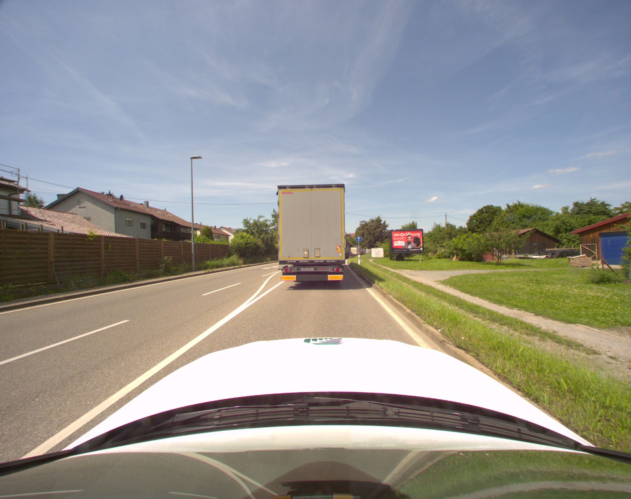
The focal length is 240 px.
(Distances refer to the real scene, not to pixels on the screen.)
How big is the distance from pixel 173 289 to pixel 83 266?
3.78 m

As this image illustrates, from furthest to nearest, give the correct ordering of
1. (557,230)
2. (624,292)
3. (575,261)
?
(557,230) > (575,261) > (624,292)

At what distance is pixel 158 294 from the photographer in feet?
27.7

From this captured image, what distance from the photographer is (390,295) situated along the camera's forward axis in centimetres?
708

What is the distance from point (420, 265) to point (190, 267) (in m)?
20.9

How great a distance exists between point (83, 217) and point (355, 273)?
124ft

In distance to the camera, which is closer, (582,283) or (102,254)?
(102,254)

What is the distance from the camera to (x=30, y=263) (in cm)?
788

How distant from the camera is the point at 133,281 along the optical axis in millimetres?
11162

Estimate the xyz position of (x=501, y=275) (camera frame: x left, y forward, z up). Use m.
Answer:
(-10.94, 14.18, -1.63)

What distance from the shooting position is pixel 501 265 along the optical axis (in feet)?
77.8

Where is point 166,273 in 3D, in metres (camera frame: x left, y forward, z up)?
(9.02, 13.85, -1.45)

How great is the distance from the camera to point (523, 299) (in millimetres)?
8033

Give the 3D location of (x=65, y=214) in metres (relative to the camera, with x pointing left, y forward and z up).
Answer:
(27.79, 25.82, 3.67)

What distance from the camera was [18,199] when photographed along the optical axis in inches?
794

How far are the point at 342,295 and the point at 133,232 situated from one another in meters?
38.7

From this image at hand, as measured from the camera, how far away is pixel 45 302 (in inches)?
279

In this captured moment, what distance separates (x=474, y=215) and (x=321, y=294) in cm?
7084

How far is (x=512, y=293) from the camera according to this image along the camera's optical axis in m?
9.10

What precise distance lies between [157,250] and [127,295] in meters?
6.49

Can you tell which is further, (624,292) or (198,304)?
(624,292)

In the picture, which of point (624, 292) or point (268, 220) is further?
point (268, 220)

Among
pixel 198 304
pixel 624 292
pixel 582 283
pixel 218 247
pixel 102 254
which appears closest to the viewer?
pixel 198 304
